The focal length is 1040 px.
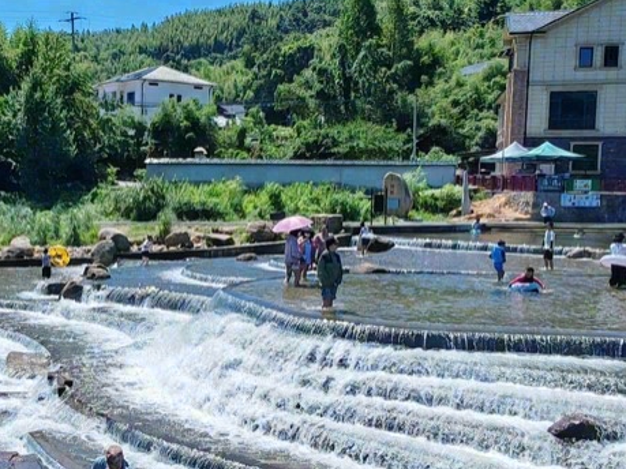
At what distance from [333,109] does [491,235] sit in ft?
108

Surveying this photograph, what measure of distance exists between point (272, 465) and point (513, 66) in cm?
4856

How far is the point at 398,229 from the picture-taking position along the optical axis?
4699 cm

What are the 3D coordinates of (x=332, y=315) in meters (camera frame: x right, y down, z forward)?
(0.26, 1.70, 22.09)

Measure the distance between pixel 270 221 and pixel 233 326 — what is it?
84.3 feet

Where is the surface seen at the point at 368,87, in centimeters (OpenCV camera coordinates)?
(342, -1034, 7594)

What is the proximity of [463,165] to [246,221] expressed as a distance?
12623mm

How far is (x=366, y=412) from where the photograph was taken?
17773mm

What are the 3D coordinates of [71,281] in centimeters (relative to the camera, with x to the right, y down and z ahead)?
(-716, 139, 2984)

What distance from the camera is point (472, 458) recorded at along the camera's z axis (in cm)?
1571

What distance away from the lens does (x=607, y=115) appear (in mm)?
59024

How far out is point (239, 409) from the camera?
18.8 meters

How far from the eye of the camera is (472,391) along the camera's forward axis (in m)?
18.3

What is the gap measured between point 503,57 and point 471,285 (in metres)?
52.4

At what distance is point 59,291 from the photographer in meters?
29.9

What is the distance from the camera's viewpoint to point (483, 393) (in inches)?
713

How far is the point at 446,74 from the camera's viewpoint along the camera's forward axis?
81.0 m

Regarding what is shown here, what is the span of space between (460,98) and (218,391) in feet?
188
